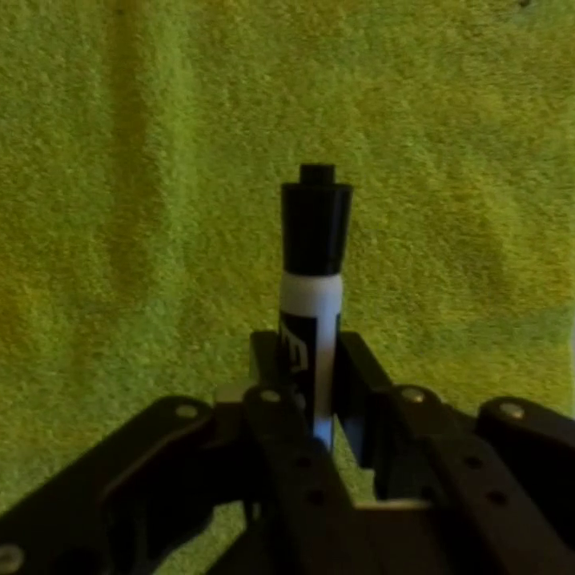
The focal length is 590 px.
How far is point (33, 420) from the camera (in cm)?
23.7
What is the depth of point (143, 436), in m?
0.112
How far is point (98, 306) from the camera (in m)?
0.231
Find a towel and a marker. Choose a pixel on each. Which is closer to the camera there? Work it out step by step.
Towel: pixel (39, 149), depth ~ 22.2 cm
Marker: pixel (316, 197), depth ~ 14.2 cm
Comparison: 14.2 < 22.2
Closer to the camera: marker
